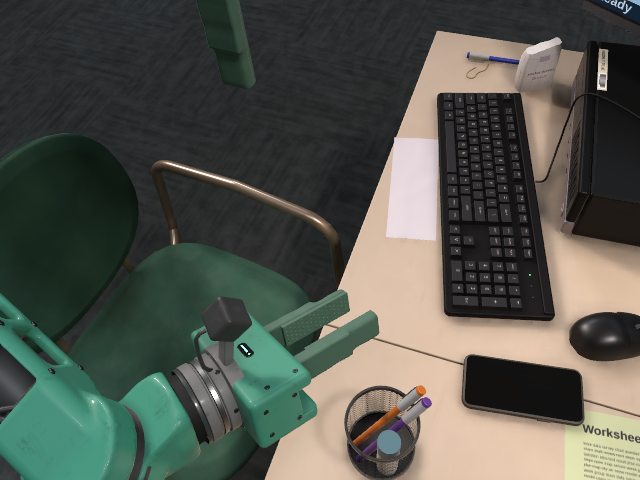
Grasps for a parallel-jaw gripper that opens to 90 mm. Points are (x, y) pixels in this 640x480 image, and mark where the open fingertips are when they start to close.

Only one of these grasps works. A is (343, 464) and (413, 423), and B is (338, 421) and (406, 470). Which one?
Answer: B

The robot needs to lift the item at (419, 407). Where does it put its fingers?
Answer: [[344, 411], [422, 440]]

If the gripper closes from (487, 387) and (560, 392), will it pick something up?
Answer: No

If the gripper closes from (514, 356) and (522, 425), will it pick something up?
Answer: Yes

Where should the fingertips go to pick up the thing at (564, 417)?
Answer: [[520, 357], [527, 424]]

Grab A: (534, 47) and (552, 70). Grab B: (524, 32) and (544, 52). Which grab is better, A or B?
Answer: A

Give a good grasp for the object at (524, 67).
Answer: [[516, 65], [563, 56]]

